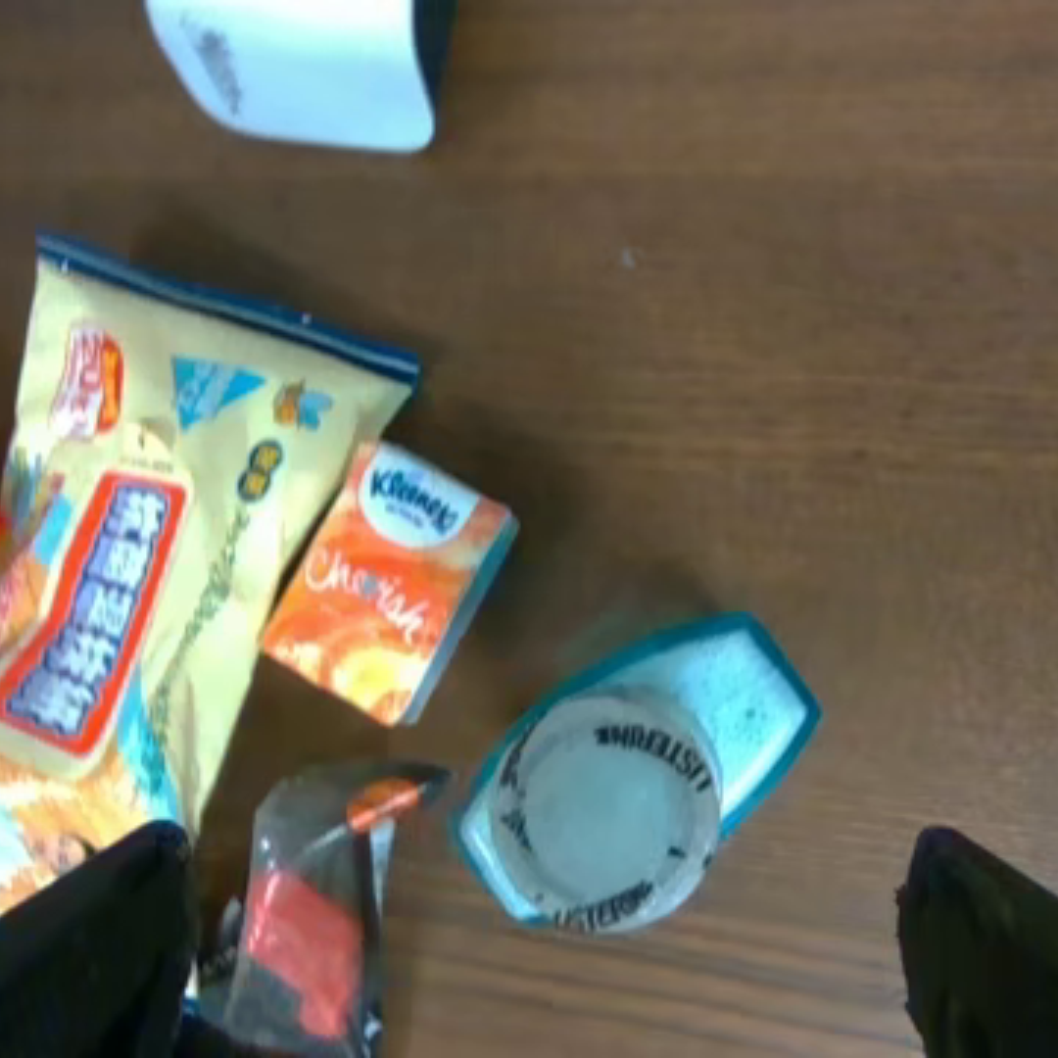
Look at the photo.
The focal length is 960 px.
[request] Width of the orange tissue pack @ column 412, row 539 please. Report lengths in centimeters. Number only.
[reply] 5.3
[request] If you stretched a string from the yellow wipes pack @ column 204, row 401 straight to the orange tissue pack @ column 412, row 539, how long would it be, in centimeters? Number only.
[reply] 8.1
